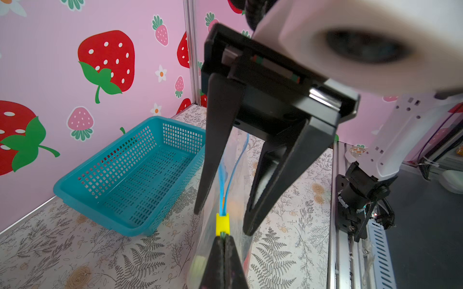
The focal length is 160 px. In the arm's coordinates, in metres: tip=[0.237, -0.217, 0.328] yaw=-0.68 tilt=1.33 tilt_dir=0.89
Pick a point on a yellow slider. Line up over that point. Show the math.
Yellow slider: at (222, 223)
Spot straight below the gripper: below the picture
Error right in the picture ≈ -0.001 m
Error up in the picture ≈ 0.009 m
Picture right, in the arm's axes = (cos(yaw), sin(yaw)) = (cos(-0.68), sin(-0.68)) = (0.778, -0.629)
Picture up, in the arm's axes = (-sin(yaw), cos(yaw)) = (0.629, 0.778)
Move = error right × picture right + error up × picture up = -0.001 × (0.778, -0.629) + 0.009 × (0.629, 0.778) = (0.005, 0.008) m
Goal = tip + move = (0.237, -0.217) + (0.005, 0.008) = (0.242, -0.209) m
Length of the move = √(0.005² + 0.008²) = 0.009 m
Lined up before the move (within 0.02 m)? 0.009 < 0.02, so yes
